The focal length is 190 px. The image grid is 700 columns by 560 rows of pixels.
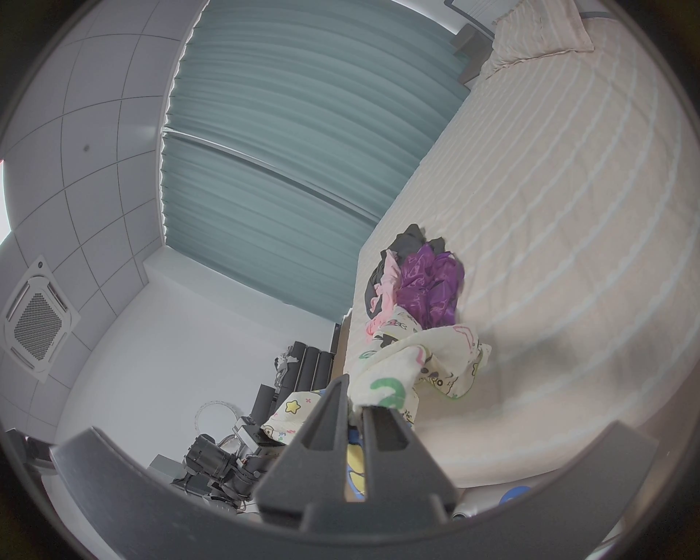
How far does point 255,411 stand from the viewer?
1488mm

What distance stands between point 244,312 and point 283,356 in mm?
723

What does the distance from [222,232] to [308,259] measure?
1.064 metres

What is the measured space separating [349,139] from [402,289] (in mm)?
1326

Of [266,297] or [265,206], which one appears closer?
[265,206]

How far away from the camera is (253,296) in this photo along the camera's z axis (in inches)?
91.25

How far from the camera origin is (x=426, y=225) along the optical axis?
0.707 m

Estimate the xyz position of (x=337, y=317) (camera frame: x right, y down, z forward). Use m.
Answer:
(-0.171, 0.525, 2.610)

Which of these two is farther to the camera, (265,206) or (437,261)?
(265,206)

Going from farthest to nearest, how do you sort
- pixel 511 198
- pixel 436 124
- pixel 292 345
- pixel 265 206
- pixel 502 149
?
pixel 292 345
pixel 265 206
pixel 436 124
pixel 502 149
pixel 511 198

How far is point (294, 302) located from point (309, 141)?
188.1 centimetres

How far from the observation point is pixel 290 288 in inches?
91.91

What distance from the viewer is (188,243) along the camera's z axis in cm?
200.2

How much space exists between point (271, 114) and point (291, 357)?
240.3 cm

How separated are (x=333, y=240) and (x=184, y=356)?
2224mm

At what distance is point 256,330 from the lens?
7.252 feet

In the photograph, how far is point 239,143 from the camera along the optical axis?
1.275 meters

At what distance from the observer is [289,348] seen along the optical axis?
228.4cm

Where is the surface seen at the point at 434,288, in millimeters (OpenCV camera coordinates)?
(207, 20, 438)

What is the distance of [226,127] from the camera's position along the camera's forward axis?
3.845 feet

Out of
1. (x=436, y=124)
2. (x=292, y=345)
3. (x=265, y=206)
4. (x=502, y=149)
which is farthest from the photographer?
(x=292, y=345)

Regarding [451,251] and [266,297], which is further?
[266,297]

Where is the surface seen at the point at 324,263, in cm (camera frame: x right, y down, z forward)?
(-27.8, -18.4, 205.3)
